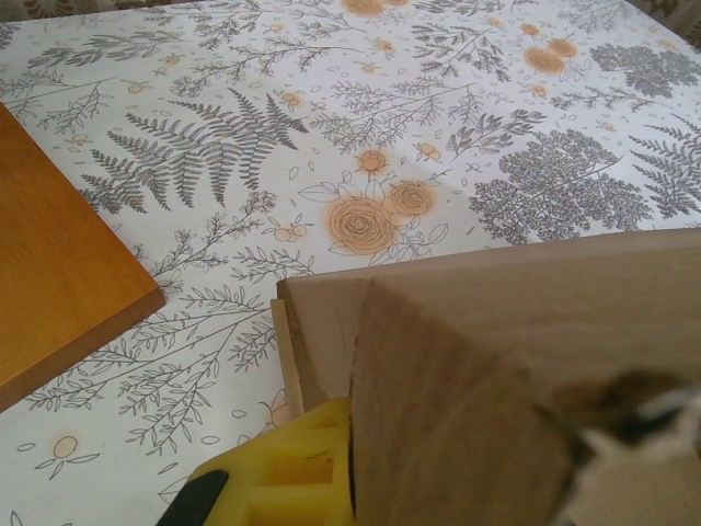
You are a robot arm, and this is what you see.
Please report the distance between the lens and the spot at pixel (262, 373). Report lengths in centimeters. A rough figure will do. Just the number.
20
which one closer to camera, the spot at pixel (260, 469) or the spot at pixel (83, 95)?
spot at pixel (260, 469)
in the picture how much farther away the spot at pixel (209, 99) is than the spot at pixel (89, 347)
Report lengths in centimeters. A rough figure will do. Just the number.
11
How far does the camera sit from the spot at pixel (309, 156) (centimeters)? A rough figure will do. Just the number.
29
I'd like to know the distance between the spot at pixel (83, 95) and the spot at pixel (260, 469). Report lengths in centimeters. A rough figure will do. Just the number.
31
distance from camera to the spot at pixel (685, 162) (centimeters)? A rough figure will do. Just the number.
35
